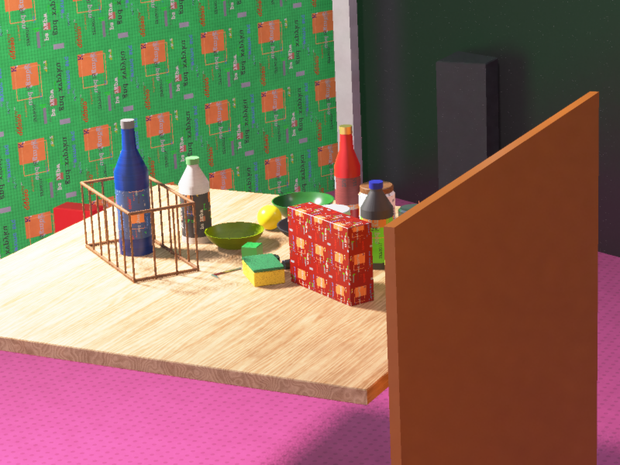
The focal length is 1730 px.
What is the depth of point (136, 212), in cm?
360.0
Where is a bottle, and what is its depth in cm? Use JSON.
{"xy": [200, 194], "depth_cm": 386.3}
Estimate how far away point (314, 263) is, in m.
3.514
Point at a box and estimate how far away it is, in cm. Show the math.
Pixel: (331, 253)
Edges: (329, 209), (332, 298)
Size in pixels = √((332 − 329)² + (298 − 209)²) = 89 px
Physical size ≈ 18.3 cm
Distance = focal length × physical size ÷ size in pixels = 1730 × 18.3 ÷ 89 = 355.7 cm
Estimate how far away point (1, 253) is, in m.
6.355
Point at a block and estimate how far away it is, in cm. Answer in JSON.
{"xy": [252, 249], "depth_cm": 373.1}
